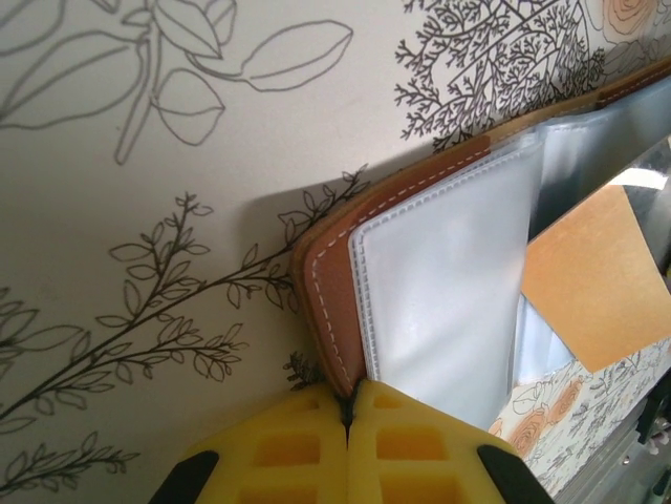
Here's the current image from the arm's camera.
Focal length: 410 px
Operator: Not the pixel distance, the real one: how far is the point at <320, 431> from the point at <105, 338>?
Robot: 37 mm
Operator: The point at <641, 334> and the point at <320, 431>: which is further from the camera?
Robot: The point at <641, 334>
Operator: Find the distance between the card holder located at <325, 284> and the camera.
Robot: 71 mm
